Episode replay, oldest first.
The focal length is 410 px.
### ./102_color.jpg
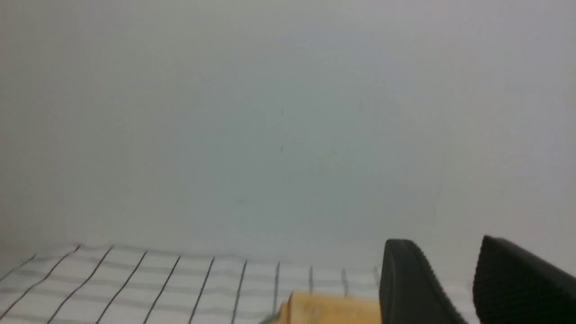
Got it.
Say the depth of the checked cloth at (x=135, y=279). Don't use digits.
Fifty-one centimetres.

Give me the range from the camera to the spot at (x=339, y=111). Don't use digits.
Fifty-six centimetres.

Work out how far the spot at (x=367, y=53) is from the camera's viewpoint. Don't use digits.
Fifty-three centimetres.

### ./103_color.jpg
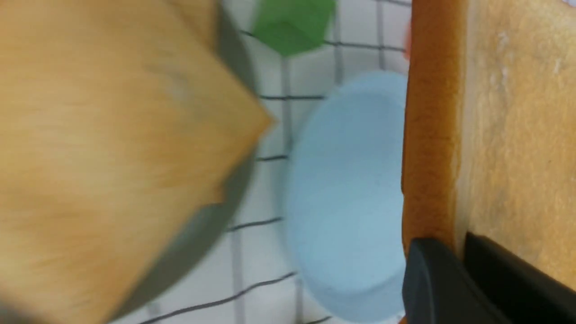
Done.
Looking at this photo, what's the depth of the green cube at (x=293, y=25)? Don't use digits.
Twenty-three centimetres.

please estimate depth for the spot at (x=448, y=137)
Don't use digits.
Ten centimetres.

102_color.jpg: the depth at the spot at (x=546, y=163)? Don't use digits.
Fifty-nine centimetres.

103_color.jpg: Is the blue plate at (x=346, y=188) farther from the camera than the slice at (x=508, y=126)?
Yep.

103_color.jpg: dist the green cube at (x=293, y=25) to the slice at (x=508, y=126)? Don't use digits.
Fourteen centimetres.

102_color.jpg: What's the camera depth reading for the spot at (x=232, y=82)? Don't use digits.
Fifty-four centimetres.

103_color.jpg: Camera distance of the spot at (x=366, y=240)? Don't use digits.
Thirty-two centimetres.

